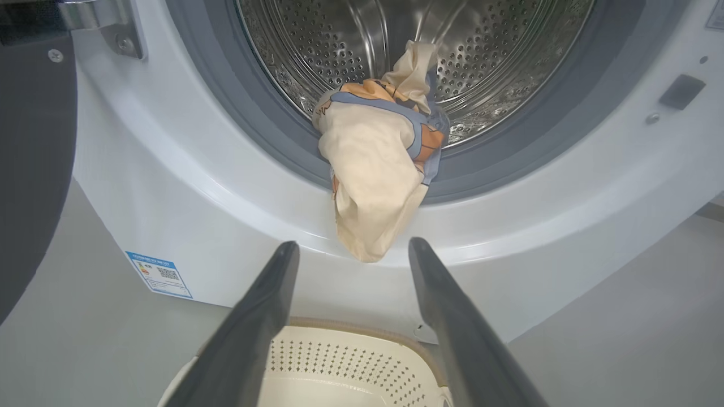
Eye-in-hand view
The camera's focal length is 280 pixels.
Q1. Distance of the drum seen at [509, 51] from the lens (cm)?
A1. 45.6

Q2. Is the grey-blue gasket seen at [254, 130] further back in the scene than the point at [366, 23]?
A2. no

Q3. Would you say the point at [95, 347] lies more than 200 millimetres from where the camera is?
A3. yes

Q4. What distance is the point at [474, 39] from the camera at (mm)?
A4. 449

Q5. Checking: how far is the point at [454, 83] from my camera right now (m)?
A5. 0.501

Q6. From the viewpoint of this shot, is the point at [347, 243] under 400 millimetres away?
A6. yes

